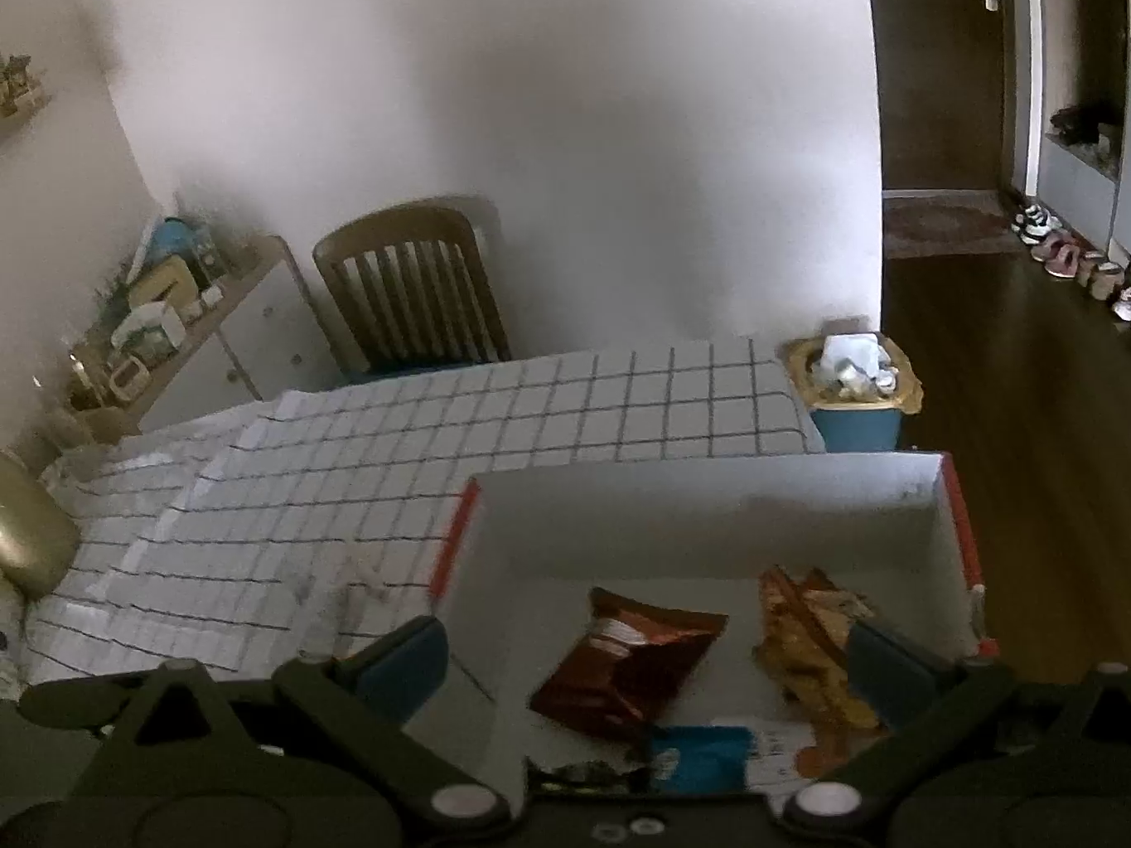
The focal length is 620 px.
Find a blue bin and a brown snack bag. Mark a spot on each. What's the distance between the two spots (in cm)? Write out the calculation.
Blue bin: at (857, 387), depth ~ 117.6 cm
Brown snack bag: at (628, 661), depth ~ 31.6 cm
Difference across the image ~ 51.0 cm
Depth difference = 117.6 - 31.6 = 86.0 cm
Distance = sqrt(difference across the image**2 + depth difference**2) = sqrt(51.0**2 + 86.0**2) = 100.0 cm
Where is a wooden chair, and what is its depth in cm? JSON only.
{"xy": [413, 288], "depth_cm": 122.2}
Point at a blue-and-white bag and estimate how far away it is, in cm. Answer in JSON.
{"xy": [704, 755], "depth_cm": 28.3}
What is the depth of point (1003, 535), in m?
1.24
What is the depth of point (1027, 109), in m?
1.94
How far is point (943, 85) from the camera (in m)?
2.08
